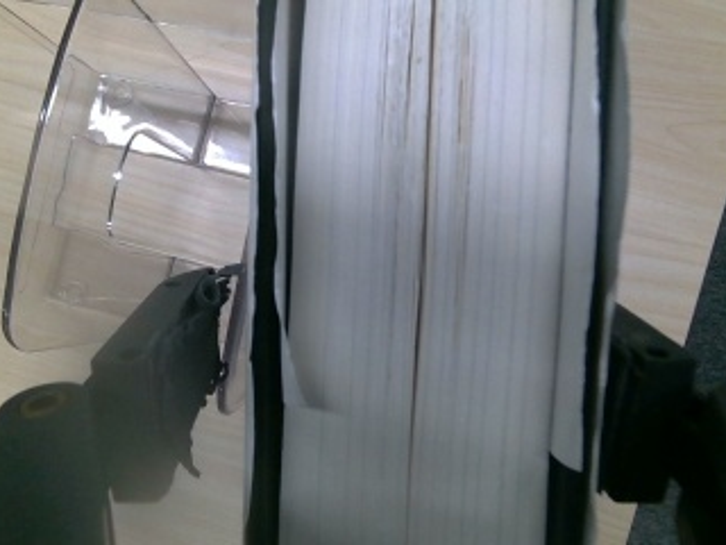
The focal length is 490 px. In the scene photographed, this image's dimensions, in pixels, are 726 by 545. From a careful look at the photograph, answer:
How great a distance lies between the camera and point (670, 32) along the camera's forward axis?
0.899ft

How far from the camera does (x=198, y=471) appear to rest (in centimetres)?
28.0

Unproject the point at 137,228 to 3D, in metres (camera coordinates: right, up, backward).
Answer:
(-0.135, 0.026, -0.285)

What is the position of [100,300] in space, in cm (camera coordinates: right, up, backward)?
(-15.8, -1.7, -28.5)

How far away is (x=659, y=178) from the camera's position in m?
0.273

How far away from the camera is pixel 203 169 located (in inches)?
11.16

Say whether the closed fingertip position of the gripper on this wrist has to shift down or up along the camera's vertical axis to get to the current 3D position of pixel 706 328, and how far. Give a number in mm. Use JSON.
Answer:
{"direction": "down", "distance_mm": 100}

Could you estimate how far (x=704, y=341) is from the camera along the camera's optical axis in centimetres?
98.7

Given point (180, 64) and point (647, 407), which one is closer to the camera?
point (647, 407)

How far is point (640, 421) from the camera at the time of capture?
72mm

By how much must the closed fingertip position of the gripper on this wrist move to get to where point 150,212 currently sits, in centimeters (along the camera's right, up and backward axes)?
(-12.6, 4.2, -17.2)

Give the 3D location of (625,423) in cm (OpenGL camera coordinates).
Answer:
(3.7, -2.1, -7.3)

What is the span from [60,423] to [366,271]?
43 millimetres

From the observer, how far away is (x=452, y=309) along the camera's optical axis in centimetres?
6.5

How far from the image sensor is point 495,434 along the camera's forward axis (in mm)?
65

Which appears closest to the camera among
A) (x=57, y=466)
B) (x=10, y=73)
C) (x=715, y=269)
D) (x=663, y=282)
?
(x=57, y=466)

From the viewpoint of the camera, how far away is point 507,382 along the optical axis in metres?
0.065

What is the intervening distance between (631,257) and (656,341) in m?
0.221

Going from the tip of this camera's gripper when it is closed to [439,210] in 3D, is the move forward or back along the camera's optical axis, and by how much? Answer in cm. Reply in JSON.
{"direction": "back", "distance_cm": 4.9}

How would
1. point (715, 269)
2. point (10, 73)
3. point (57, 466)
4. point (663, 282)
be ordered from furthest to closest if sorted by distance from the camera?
point (715, 269) → point (10, 73) → point (663, 282) → point (57, 466)

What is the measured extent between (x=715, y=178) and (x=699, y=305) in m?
0.856

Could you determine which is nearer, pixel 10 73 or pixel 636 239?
pixel 636 239

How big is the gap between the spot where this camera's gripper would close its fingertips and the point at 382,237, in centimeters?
4.9

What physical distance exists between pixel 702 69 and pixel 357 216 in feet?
0.947

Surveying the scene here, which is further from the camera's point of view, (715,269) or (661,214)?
(715,269)

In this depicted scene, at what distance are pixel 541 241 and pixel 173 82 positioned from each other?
27.3cm

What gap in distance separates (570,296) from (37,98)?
13.45 inches
